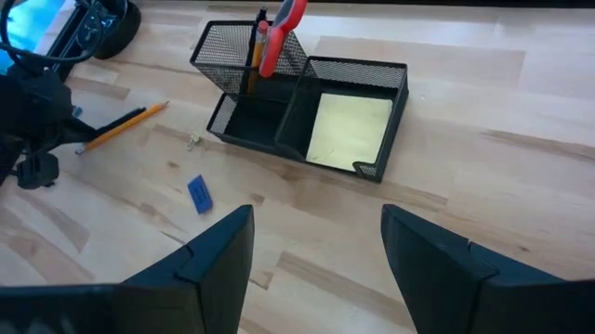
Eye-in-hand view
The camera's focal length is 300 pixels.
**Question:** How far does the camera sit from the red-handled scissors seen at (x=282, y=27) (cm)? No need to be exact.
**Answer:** 24 centimetres.

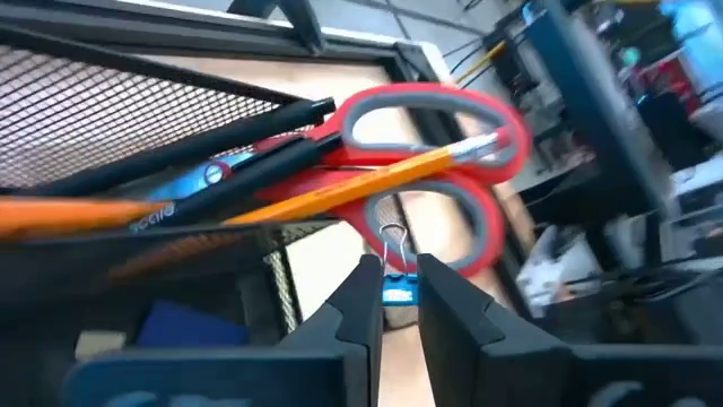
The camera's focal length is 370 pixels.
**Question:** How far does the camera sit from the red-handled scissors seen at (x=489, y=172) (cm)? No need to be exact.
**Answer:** 12 centimetres.

